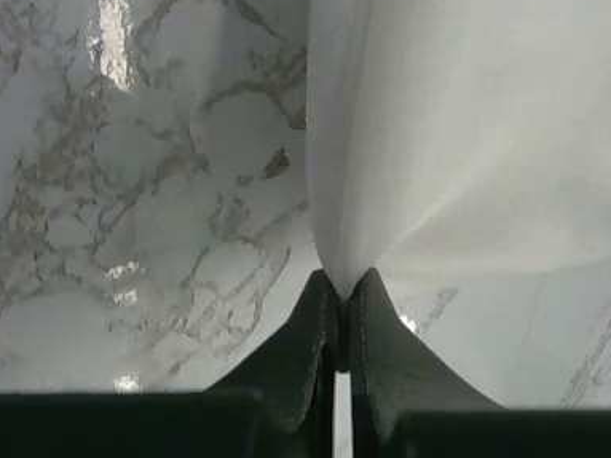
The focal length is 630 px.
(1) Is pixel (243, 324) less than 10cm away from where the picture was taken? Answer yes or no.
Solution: no
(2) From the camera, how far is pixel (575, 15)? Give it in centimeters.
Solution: 18.7
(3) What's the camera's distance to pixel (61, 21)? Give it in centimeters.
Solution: 11.4
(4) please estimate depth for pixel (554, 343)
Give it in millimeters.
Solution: 279
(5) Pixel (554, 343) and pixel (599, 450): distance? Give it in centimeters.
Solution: 27.0
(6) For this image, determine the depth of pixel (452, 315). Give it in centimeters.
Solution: 22.3
